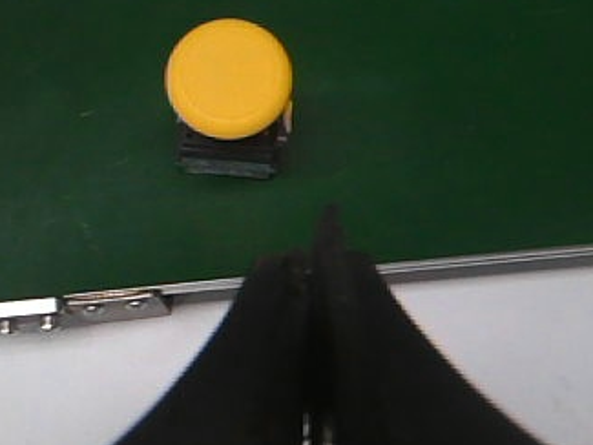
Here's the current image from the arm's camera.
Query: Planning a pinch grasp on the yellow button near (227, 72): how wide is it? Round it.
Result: About 4 cm
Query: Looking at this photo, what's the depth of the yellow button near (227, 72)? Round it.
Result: About 29 cm
